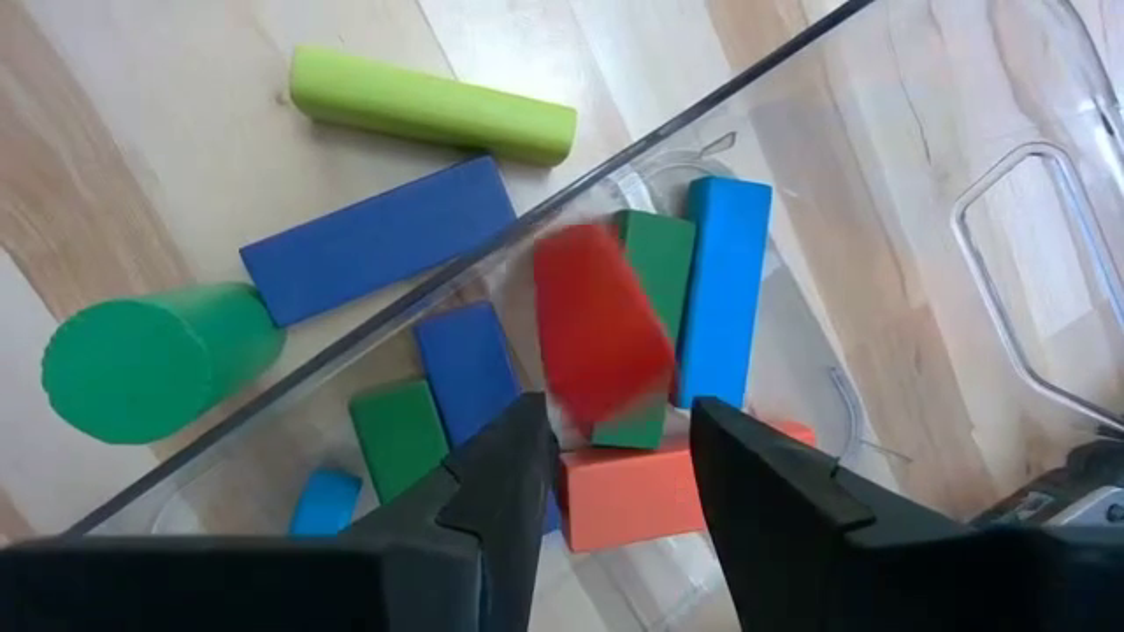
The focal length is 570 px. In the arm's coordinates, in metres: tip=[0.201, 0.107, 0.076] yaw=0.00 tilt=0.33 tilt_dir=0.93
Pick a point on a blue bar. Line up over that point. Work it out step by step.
Blue bar: at (378, 237)
Where the gripper would land: (552, 349)
Error right in the picture ≈ -0.054 m
Error up in the picture ≈ 0.036 m
Picture right, in the arm's axes = (cos(yaw), sin(yaw)) = (cos(0.00), sin(0.00)) = (1.000, 0.000)
Picture up, in the arm's axes = (-sin(yaw), cos(yaw)) = (0.000, 1.000)
Move = error right * picture right + error up * picture up = -0.054 * (1.000, 0.000) + 0.036 * (0.000, 1.000) = (-0.054, 0.036) m
New position = tip + move = (0.201, 0.107) + (-0.054, 0.036) = (0.147, 0.143) m
Distance to move = sqrt((-0.054)^2 + 0.036^2) = 0.065 m
Lined up before the move (within 0.02 m)? 0.065 >= 0.02, so no
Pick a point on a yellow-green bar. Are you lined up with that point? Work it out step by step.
Yellow-green bar: at (431, 106)
Where the gripper would land: (552, 349)
Error right in the picture ≈ -0.038 m
Error up in the picture ≈ 0.071 m
Picture right, in the arm's axes = (cos(yaw), sin(yaw)) = (cos(0.00), sin(0.00)) = (1.000, 0.000)
Picture up, in the arm's axes = (-sin(yaw), cos(yaw)) = (0.000, 1.000)
Move = error right * picture right + error up * picture up = -0.038 * (1.000, 0.000) + 0.071 * (0.000, 1.000) = (-0.038, 0.071) m
New position = tip + move = (0.201, 0.107) + (-0.038, 0.071) = (0.163, 0.178) m
Distance to move = sqrt((-0.038)^2 + 0.071^2) = 0.081 m
Lined up (within 0.02 m)? 0.081 >= 0.02, so no
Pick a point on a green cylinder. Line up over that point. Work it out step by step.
Green cylinder: at (150, 359)
Where the gripper would land: (552, 349)
Error right in the picture ≈ -0.093 m
Error up in the picture ≈ 0.010 m
Picture right, in the arm's axes = (cos(yaw), sin(yaw)) = (cos(0.00), sin(0.00)) = (1.000, 0.000)
Picture up, in the arm's axes = (-sin(yaw), cos(yaw)) = (0.000, 1.000)
Move = error right * picture right + error up * picture up = -0.093 * (1.000, 0.000) + 0.010 * (0.000, 1.000) = (-0.093, 0.010) m
New position = tip + move = (0.201, 0.107) + (-0.093, 0.010) = (0.108, 0.117) m
Distance to move = sqrt((-0.093)^2 + 0.010^2) = 0.094 m
Lined up before the move (within 0.02 m)? 0.094 >= 0.02, so no
